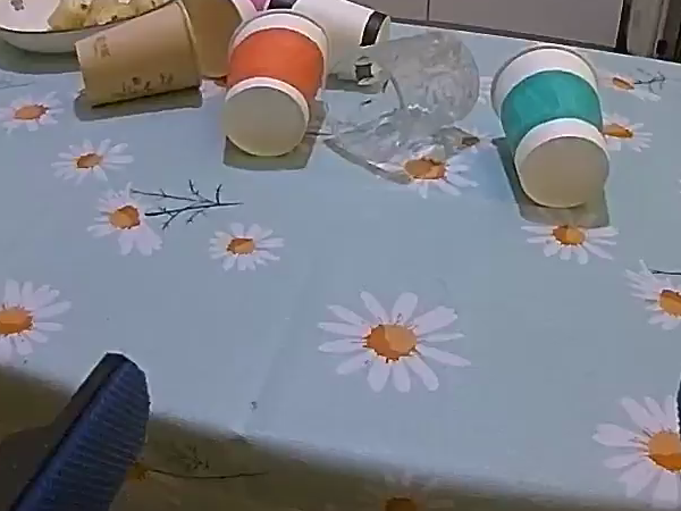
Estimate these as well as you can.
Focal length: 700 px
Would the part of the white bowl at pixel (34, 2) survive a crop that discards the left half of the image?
no
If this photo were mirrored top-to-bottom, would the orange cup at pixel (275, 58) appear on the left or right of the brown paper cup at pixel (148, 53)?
right
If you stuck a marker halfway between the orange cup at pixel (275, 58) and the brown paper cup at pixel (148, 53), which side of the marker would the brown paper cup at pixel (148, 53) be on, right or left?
left
